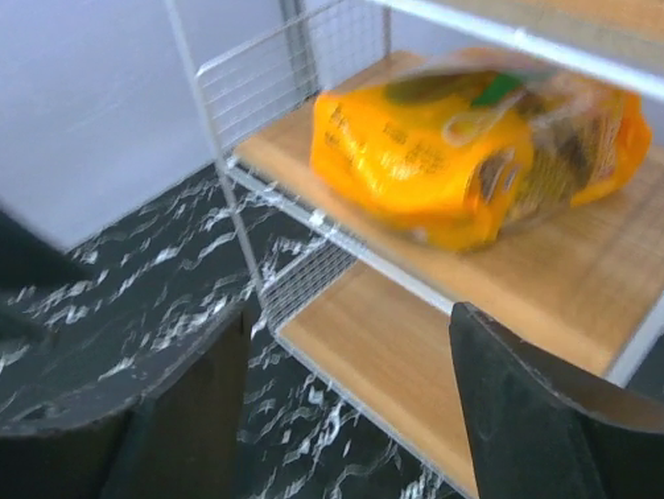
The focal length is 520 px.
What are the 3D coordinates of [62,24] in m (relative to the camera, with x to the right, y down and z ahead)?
(-0.319, -0.267, 0.616)

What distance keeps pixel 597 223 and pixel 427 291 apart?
109 millimetres

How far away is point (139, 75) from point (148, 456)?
28.53 inches

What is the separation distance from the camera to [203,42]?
750 mm

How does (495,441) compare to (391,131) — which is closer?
(495,441)

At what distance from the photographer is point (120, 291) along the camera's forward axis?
64.2 centimetres

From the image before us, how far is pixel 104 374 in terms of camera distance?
0.567 meters

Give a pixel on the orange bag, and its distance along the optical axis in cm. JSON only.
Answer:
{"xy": [478, 152], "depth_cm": 23.6}

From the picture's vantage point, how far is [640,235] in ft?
0.943

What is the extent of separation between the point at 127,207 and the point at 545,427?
74.7 centimetres

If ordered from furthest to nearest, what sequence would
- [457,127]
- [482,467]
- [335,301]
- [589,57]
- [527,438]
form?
[335,301] → [457,127] → [589,57] → [482,467] → [527,438]

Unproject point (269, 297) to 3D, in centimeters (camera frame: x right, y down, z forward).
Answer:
(-7.2, 5.6, 60.6)

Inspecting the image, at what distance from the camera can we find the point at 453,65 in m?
0.298

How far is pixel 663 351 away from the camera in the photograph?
1.653ft

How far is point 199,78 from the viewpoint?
0.340 meters

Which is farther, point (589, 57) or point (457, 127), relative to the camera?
point (457, 127)

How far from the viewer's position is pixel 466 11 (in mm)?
162

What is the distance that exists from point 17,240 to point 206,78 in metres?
0.155
